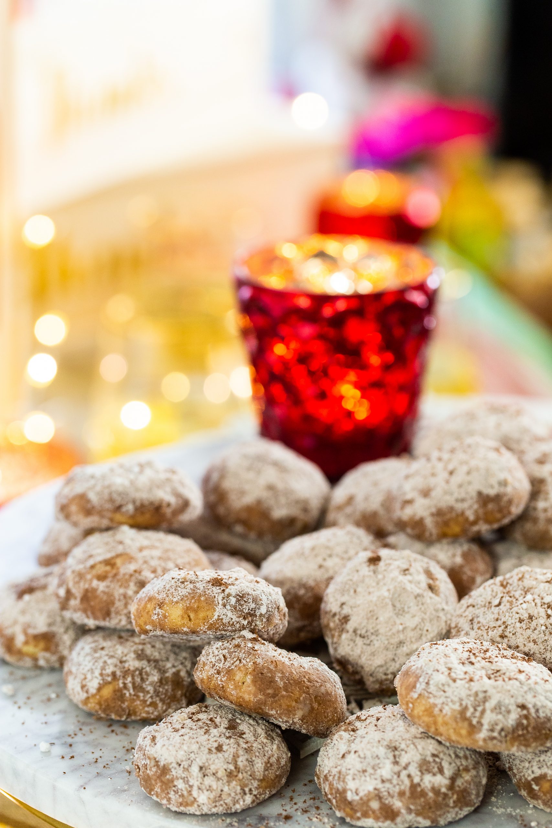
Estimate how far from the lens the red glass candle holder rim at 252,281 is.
Roughly 498 mm.
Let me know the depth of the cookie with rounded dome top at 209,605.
Roughly 365 mm.
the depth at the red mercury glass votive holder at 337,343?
Roughly 493 mm.
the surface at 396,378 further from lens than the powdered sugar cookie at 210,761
Yes.
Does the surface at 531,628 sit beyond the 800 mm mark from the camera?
No.
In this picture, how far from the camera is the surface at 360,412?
Roughly 504 mm.
